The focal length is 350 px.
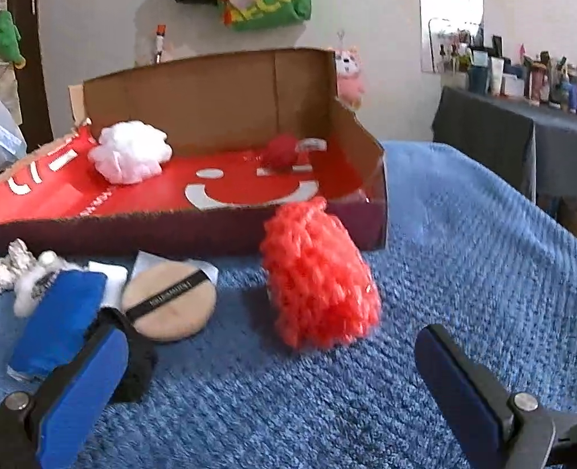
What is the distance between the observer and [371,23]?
3.793ft

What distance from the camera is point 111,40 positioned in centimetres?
120.7

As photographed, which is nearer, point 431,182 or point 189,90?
point 431,182

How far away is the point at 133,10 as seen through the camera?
3.748 feet

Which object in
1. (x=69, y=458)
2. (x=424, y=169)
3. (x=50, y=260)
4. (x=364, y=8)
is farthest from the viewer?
(x=364, y=8)

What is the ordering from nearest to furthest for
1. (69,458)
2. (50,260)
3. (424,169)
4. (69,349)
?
(69,458) < (69,349) < (50,260) < (424,169)

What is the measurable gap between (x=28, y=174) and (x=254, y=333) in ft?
1.06

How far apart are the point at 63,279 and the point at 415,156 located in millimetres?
424

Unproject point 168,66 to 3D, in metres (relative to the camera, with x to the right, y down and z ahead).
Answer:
(-0.155, -0.221, 0.402)

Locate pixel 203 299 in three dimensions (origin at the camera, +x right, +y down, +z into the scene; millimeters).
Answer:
(-46, 36, 184)

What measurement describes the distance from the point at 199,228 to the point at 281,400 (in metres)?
0.13

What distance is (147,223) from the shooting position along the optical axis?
0.719 feet

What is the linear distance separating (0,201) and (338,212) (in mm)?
318

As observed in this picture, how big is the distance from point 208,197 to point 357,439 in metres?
0.26

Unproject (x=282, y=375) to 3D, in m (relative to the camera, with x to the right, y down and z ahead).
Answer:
(-0.002, 0.065, 0.152)

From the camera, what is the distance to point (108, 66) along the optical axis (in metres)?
1.27

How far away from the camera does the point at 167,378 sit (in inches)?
5.92

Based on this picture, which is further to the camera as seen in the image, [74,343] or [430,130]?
[430,130]

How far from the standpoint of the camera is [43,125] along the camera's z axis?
4.365 feet

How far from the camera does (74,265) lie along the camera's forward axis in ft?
0.72

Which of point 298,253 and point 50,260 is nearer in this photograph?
point 298,253

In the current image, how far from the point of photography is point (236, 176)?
15.14 inches

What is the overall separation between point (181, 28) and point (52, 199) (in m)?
1.19
